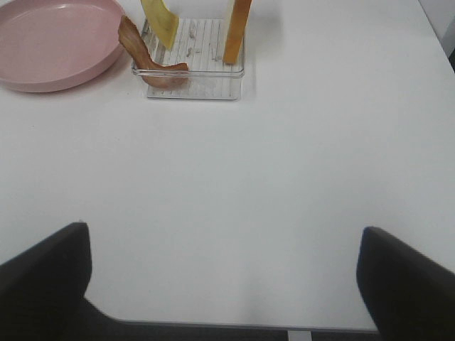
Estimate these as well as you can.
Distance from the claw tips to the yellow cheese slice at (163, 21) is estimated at 44.7cm.
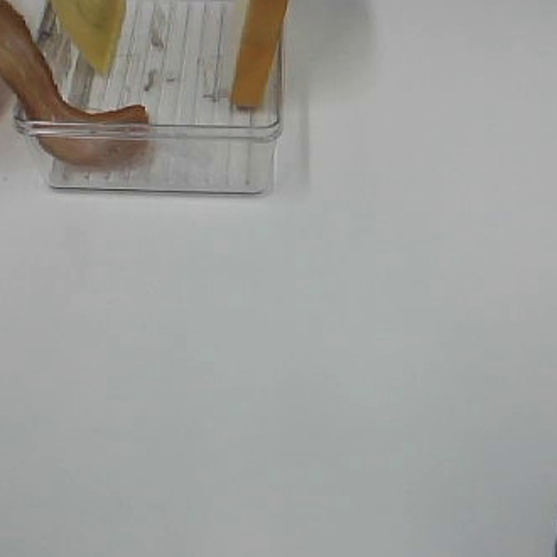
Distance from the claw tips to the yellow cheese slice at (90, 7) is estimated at 44.7cm.
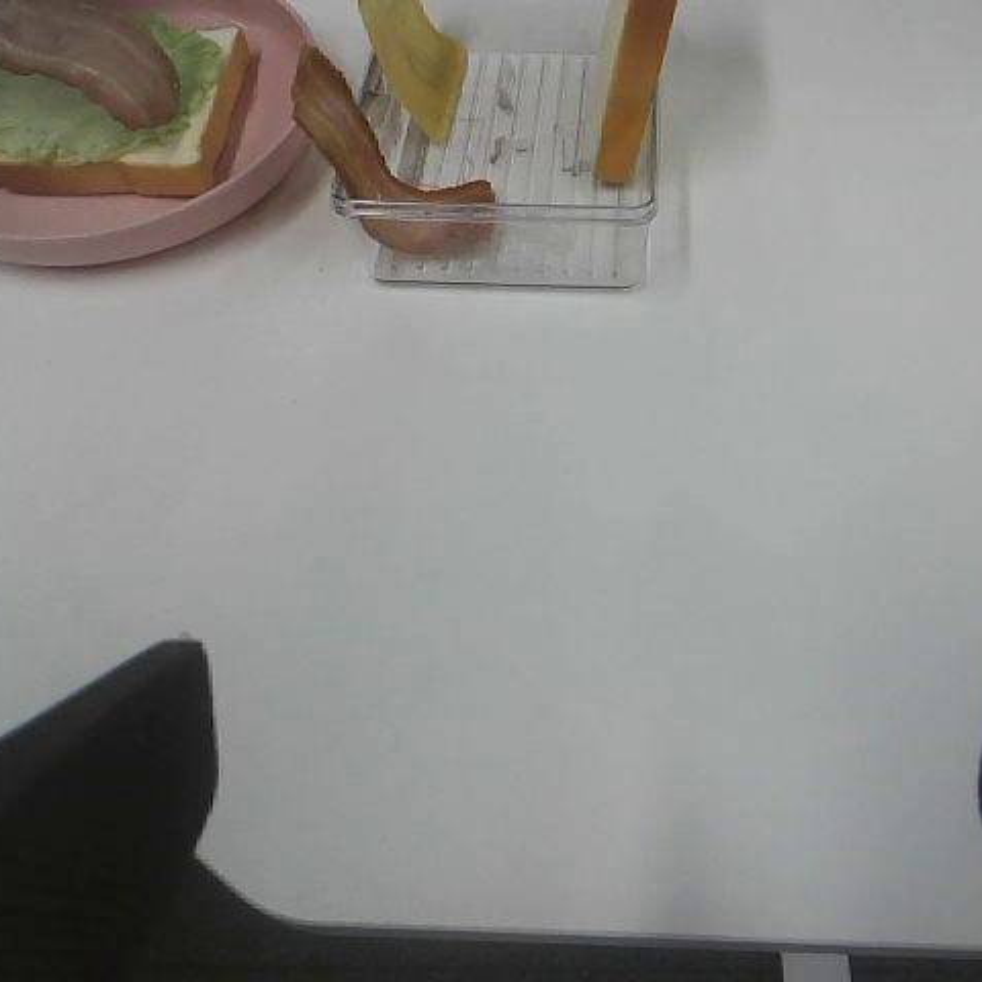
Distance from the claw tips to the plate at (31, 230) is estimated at 45.0cm.
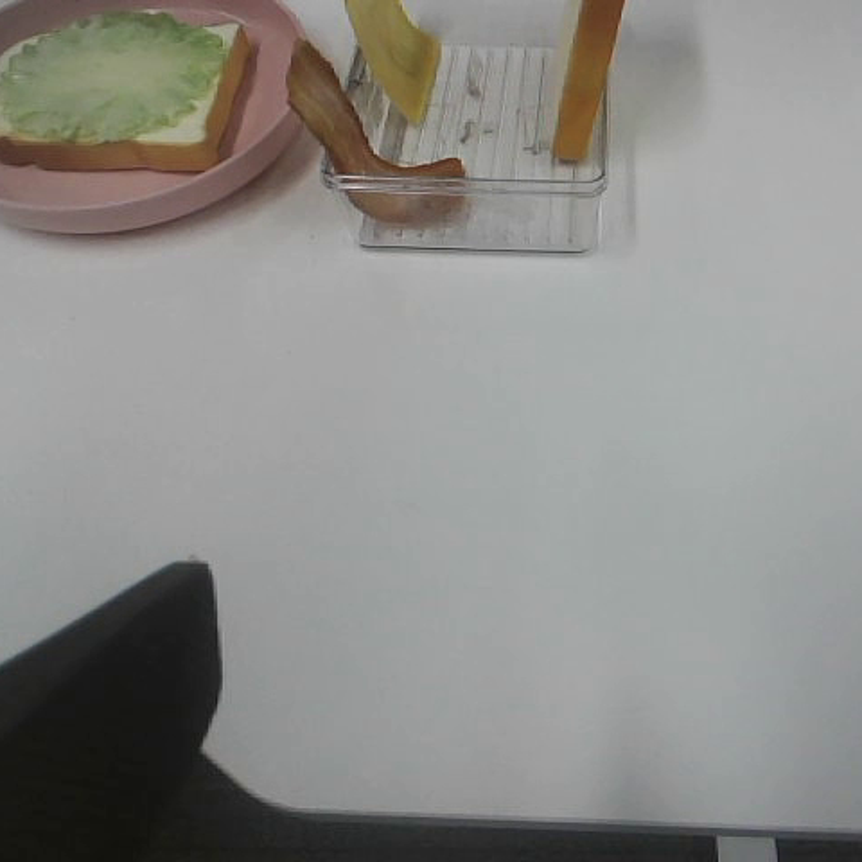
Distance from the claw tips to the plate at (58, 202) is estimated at 44.9cm.
